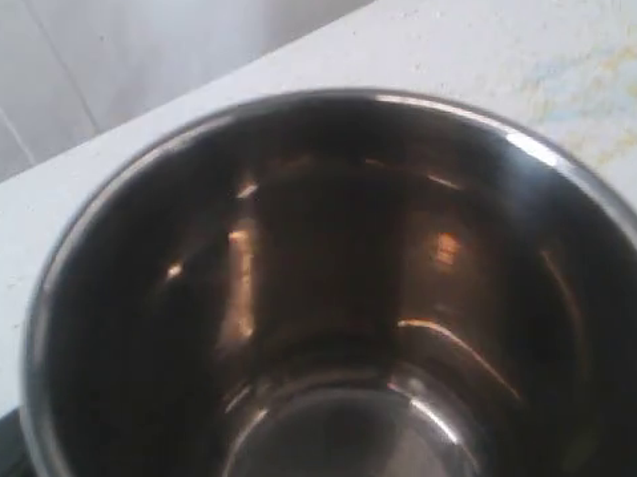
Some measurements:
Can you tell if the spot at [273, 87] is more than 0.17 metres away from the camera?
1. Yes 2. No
1.
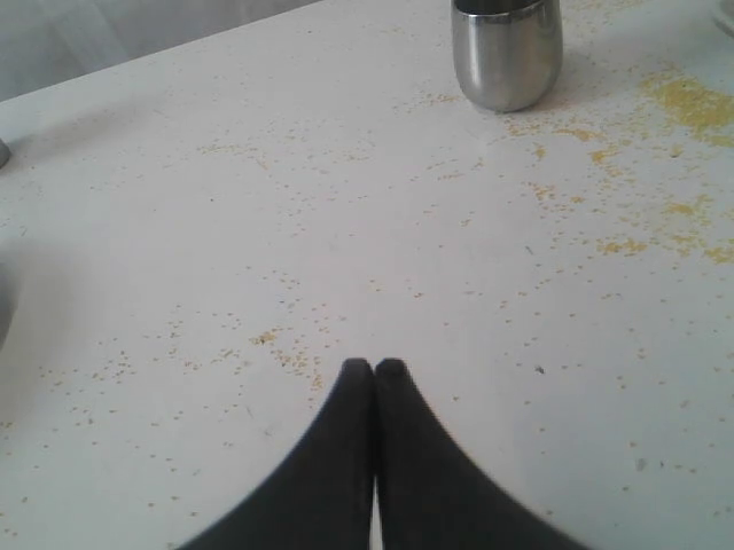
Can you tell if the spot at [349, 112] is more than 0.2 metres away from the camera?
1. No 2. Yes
2.
